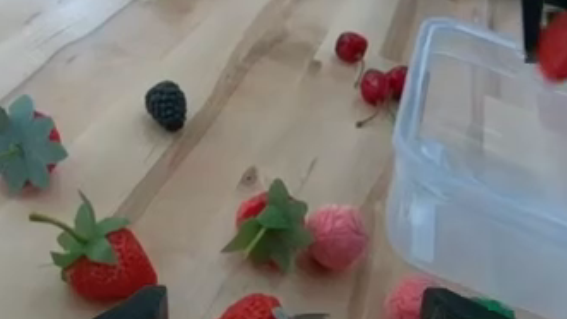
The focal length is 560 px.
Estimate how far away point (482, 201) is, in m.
0.22
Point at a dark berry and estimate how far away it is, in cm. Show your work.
Pixel: (163, 107)
Opposite edges: (165, 81), (165, 129)
Apparent size = 129 − 81 = 48 px
Actual size ≈ 2.8 cm
Distance = focal length × actual size / apparent size = 560 × 2.8 / 48 = 32.7 cm
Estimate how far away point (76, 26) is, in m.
0.38
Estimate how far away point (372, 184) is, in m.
0.32
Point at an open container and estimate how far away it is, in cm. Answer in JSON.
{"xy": [550, 182], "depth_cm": 34.9}
